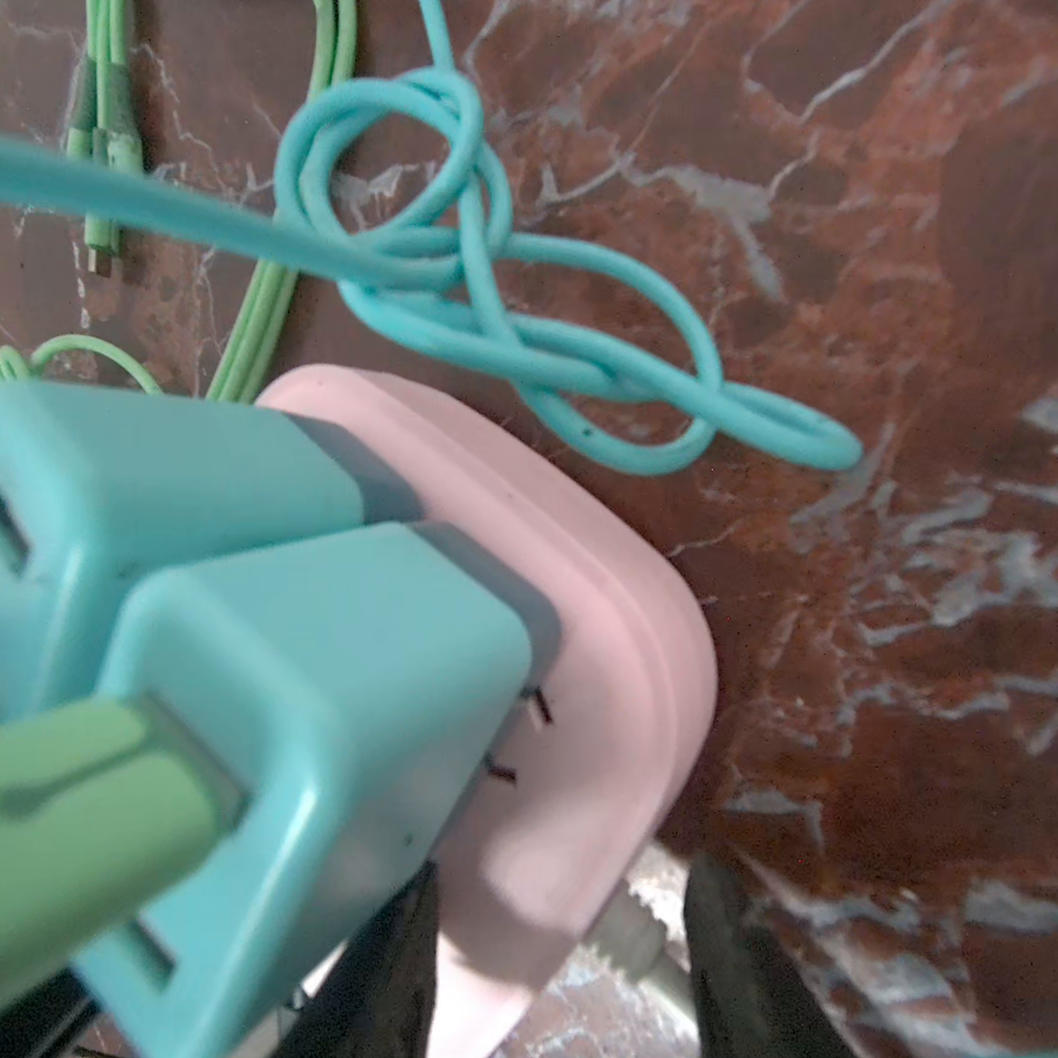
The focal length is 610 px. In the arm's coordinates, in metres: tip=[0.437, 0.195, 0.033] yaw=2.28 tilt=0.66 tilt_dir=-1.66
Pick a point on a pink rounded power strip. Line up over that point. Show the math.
Pink rounded power strip: pixel (544, 838)
Where the gripper would land: (549, 880)
Error right in the image ≈ 0.003 m
Error up in the image ≈ 0.010 m
Image right, in the arm's axes = (cos(yaw), sin(yaw)) = (cos(2.28), sin(2.28)) = (-0.651, 0.759)
Image up, in the arm's axes = (-sin(yaw), cos(yaw)) = (-0.759, -0.651)
Move = error right × image right + error up × image up = 0.003 × (-0.651, 0.759) + 0.010 × (-0.759, -0.651) = (-0.010, -0.004) m
Target = tip + move = (0.437, 0.195) + (-0.010, -0.004) = (0.427, 0.191) m
Length of the move = √((-0.010)² + (-0.004)²) = 0.011 m
Already lined up (within 0.02 m)? 0.011 < 0.02, so yes
